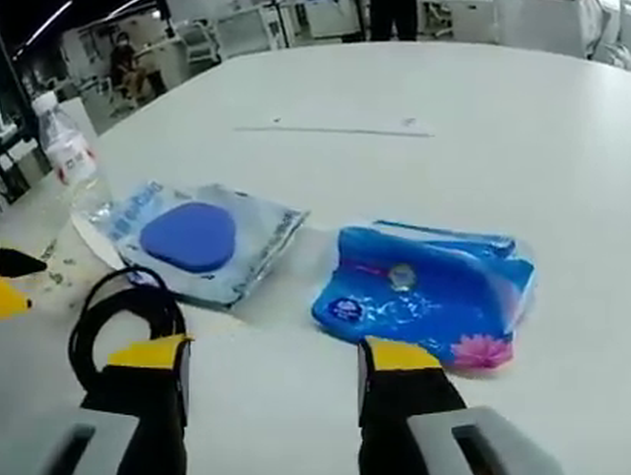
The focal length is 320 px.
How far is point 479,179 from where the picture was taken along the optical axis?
0.957ft

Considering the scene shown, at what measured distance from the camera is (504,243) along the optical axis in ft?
0.703

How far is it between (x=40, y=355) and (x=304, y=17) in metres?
5.260

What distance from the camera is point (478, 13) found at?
1.980m

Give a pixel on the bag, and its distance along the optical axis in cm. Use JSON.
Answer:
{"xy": [258, 231], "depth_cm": 27.5}

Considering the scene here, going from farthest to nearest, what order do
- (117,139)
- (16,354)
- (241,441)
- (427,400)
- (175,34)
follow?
(175,34), (117,139), (16,354), (241,441), (427,400)

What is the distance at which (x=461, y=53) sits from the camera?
2.119 ft

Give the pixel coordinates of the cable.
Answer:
(125,317)

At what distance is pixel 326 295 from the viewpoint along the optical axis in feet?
0.702

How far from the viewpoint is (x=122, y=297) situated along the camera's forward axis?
240 millimetres

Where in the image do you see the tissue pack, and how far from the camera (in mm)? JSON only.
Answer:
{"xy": [424, 285], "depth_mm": 203}

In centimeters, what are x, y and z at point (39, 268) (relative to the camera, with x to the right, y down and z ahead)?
(-22.3, 3.4, 19.4)

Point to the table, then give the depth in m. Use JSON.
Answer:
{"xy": [455, 131], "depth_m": 0.367}

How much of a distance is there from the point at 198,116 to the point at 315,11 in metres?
4.505

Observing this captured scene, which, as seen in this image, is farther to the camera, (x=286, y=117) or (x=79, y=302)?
(x=286, y=117)

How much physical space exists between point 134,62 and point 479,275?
512.3cm

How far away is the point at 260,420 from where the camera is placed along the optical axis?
0.543ft

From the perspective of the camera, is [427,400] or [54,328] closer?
[427,400]

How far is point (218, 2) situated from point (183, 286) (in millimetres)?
5602

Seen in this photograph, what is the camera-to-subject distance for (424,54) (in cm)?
66.1

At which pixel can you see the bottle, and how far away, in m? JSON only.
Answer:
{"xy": [71, 149], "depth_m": 0.286}

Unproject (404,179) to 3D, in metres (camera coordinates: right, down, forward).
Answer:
(0.090, -0.056, 0.312)
